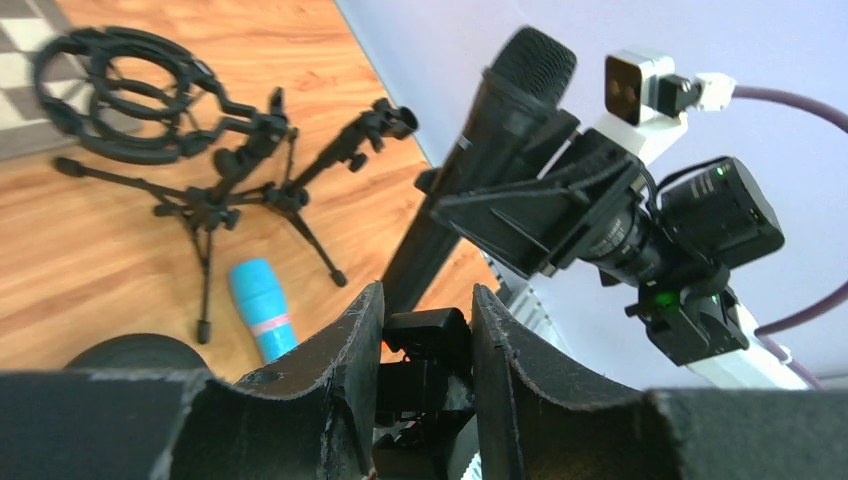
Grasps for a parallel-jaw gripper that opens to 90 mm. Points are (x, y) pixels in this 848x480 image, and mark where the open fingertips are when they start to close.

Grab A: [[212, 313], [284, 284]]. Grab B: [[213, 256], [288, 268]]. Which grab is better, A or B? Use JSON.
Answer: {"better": "A", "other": "slips"}

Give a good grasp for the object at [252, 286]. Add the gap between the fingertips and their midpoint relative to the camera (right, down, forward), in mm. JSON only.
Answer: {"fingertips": [[212, 304], [290, 308]], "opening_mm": 80, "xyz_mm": [-179, 63, 433]}

